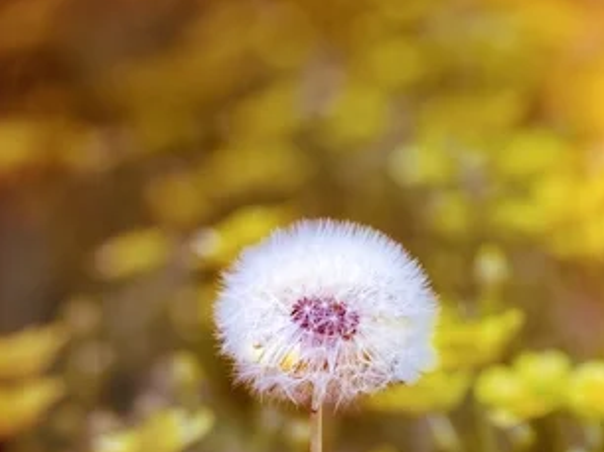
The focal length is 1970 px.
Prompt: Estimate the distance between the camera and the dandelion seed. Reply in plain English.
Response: I'd say 360 mm.

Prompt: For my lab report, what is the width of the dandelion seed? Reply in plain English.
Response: The dandelion seed: about 40 mm.

